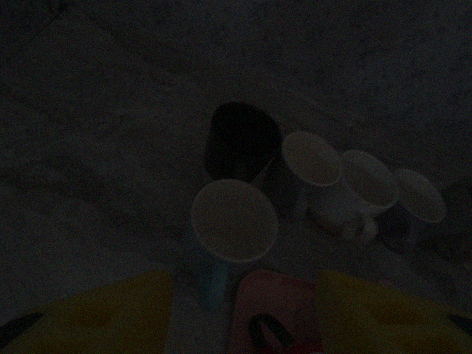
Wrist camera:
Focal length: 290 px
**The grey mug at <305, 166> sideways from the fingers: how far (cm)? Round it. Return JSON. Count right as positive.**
{"right_cm": 8}

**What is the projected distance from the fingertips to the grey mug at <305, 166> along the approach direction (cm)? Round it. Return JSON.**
{"value_cm": 28}

